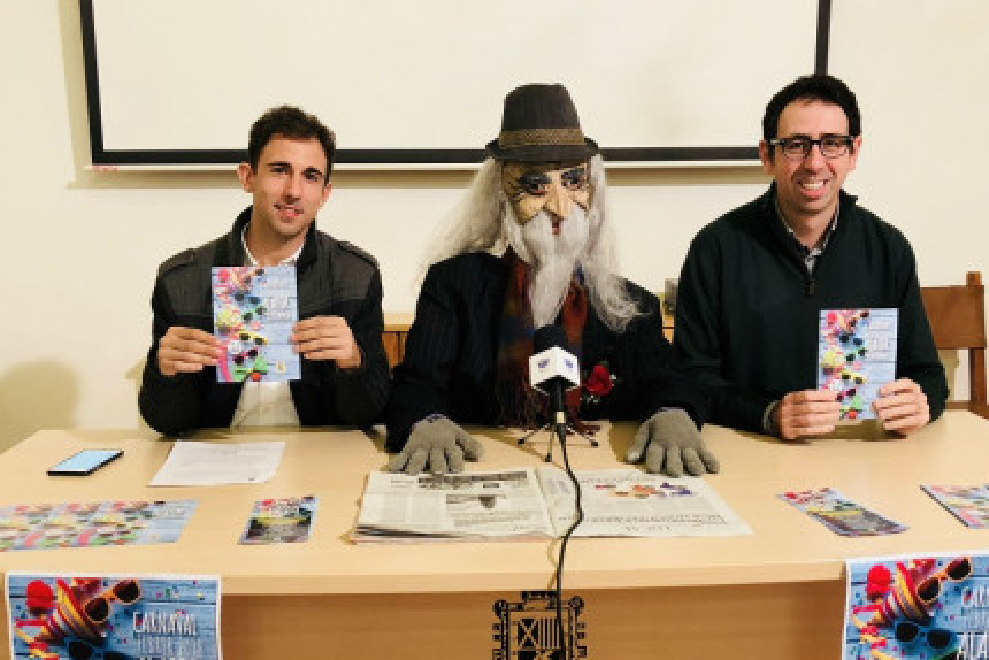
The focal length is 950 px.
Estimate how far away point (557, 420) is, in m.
1.641
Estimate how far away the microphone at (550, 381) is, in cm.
162.2
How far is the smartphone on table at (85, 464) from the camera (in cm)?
172.4
